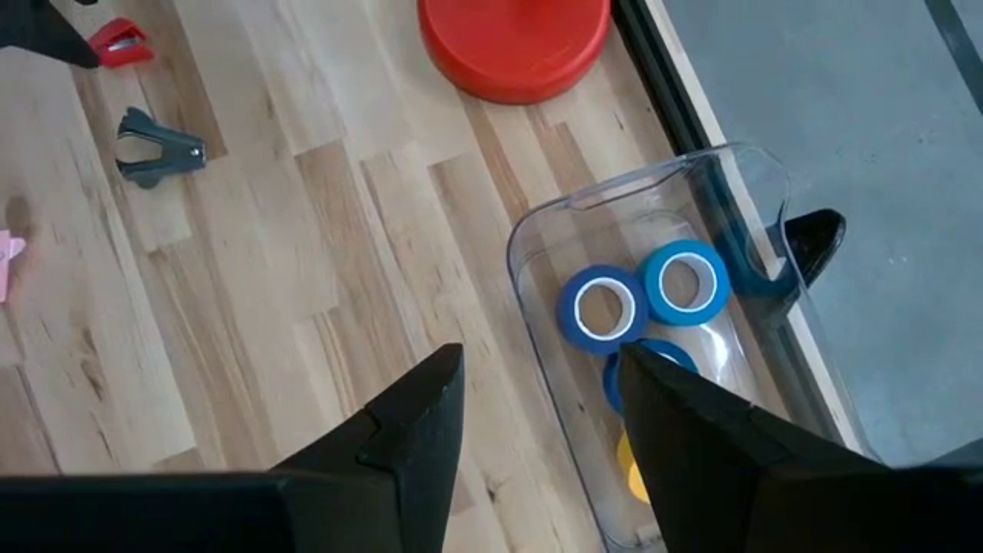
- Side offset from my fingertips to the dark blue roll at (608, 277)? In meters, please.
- Something like 0.065m to the right.
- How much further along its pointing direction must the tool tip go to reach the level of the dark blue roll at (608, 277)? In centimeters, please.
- The dark blue roll at (608, 277): 22.9cm.
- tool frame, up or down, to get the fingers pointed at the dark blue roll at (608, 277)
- Move the gripper down.
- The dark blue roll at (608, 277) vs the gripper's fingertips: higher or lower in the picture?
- The dark blue roll at (608, 277) is higher in the picture.
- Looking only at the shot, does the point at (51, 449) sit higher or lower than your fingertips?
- The point at (51, 449) is lower in the shot.
